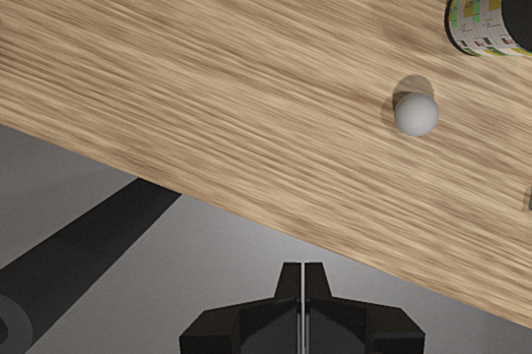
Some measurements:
Seen from the wrist camera, the ball is offset from the fingertips by 99 millimetres to the right.
In the photo, the surface at <430, 29> is found to the right of the gripper.
The end-effector-frame vertical offset from the gripper line to the ball comes out to 25 millimetres up.
From the end effector fingertips to the surface at <339, 45> it is 293 millimetres.
I need to move sideways to line up with the surface at <166, 87>, and the move is 128 millimetres to the left.
In the gripper's forward direction, the gap from the tips to the ball measures 237 millimetres.
Aligning the fingers with the surface at <166, 87>, as seen in the wrist camera, takes a vertical move of 45 millimetres up.
